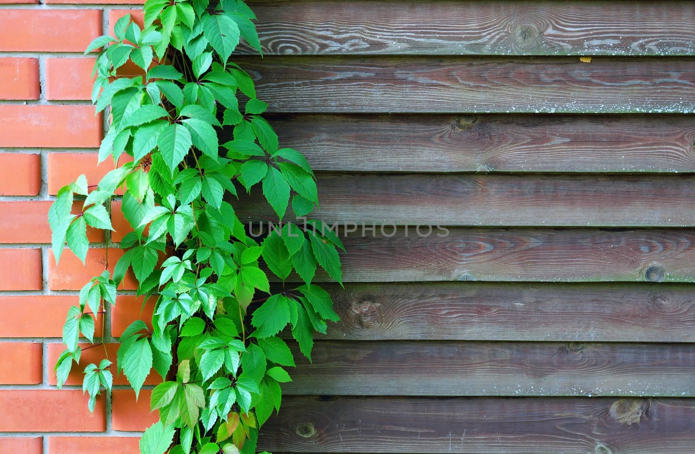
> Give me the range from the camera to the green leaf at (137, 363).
In camera coordinates, the green leaf at (137, 363) has a depth of 93 centimeters.
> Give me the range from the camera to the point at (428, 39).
In camera coordinates, the point at (428, 39) has a depth of 114 centimeters.
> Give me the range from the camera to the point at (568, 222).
In camera coordinates, the point at (568, 222) has a depth of 116 centimeters.
